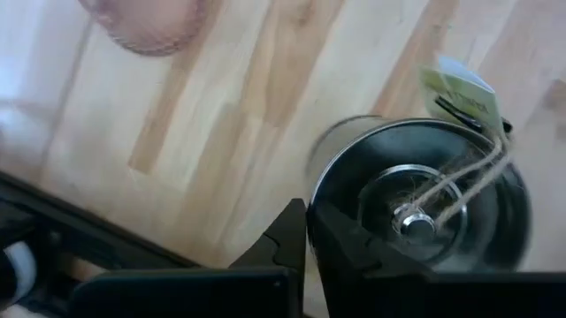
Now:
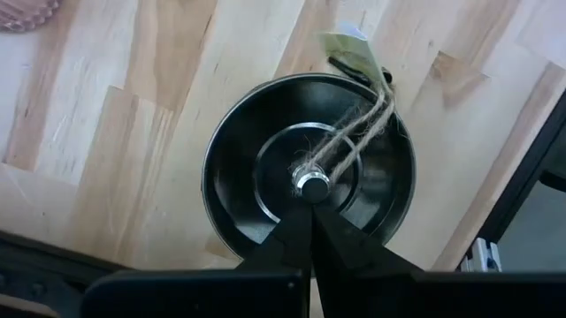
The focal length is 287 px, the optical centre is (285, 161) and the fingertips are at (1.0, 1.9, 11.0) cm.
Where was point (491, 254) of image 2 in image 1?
out of view
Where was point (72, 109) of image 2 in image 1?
[191, 120]
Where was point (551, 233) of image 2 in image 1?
out of view
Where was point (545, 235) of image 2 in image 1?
out of view
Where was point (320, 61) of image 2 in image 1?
[421, 91]
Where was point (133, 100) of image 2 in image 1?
[243, 115]
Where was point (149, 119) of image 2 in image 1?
[254, 133]
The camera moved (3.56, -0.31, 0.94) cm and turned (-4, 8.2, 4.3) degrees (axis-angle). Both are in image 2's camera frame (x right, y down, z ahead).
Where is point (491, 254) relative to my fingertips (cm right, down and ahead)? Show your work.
Match in image 1: out of view, so can't triangulate
Depth ~ 21.2 cm
Right of the camera ~ 15.4 cm
Down from the camera ~ 7.0 cm
Offset = (right, down, depth) - fingertips = (15.4, 7.0, 21.2) - (1.0, 1.9, 11.0) = (14.4, 5.1, 10.2) cm
Between the fingers? no
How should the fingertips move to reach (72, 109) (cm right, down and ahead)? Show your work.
Match in image 1: (191, 120)
Lens distortion: small
Without the rotation = (191, 120) rotated by (4, -8.2, -4.3) degrees = (138, 105)
Shift in x = 138 - 72 = 66 px
Pixels from centre = 138 - 285 = -147 px
Depth = (focal length * move right - pixels from centre * move ahead) / shift = (287 * 3.56 - (-147) * 0.94) / 66 = (1021.72 - (-138.18)) / 66 = 1159.9 / 66 = 17.6 cm
Right of the camera = (x - centre x) * depth / focal length = (72 - 285) * 17.6 / 287 = -13.1 cm
Down from the camera = (y - centre y) * depth / focal length = (109 - 161) * 17.6 / 287 = -3.2 cm
Offset = (right, down, depth) - fingertips = (-13.1, -3.2, 17.6) - (1.0, 1.9, 11.0) = (-14.1, -5.1, 6.6) cm
Between the fingers? no
